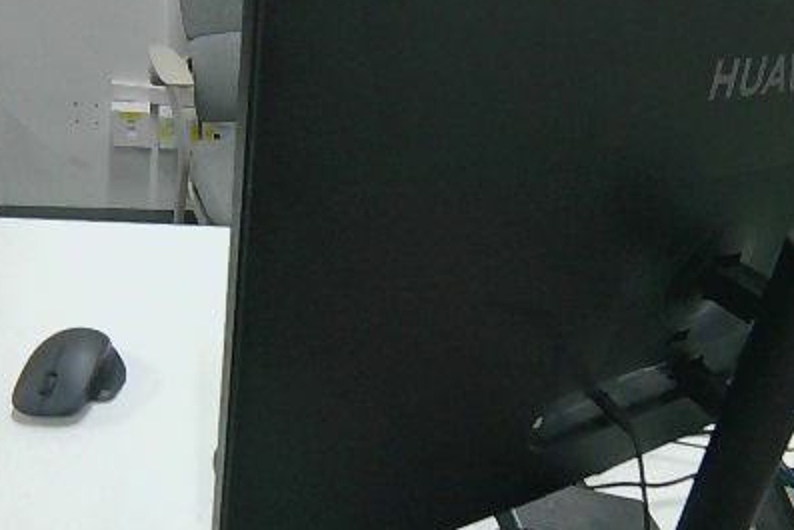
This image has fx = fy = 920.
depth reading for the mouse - 75 cm
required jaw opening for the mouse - 9 cm
